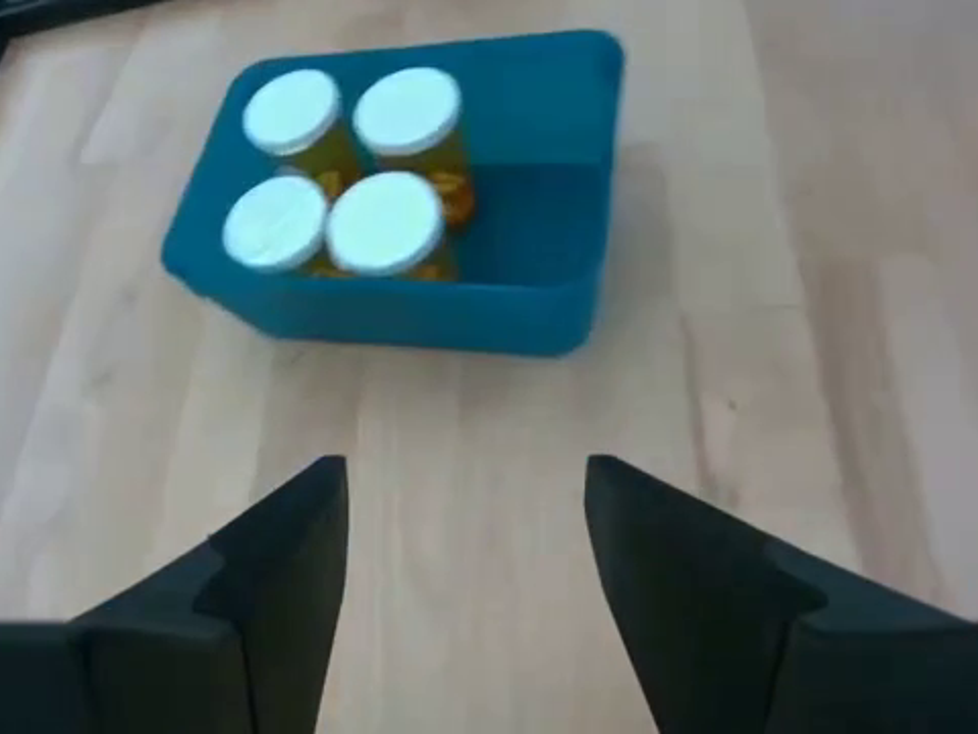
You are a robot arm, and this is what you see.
(1) I'd like to know the vertical offset, gripper frame, from my fingers' line to the blue bin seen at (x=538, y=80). Answer in cm. Use signs: + is down.
Solution: -7.7
(2) side-to-side offset of the bottle seen at (x=408, y=109) from fingertips
Answer in cm. Count left as positive.
Solution: 1.2
(3) Side of the blue bin with respect to the end effector: left or right?
Solution: right
(4) Please tell me the depth of the bottle seen at (x=408, y=109) as seen from the camera. Answer in cm.
Solution: 27.4
(5) From the end effector's own viewpoint, up or down to point at the bottle seen at (x=408, y=109)?
Solution: up
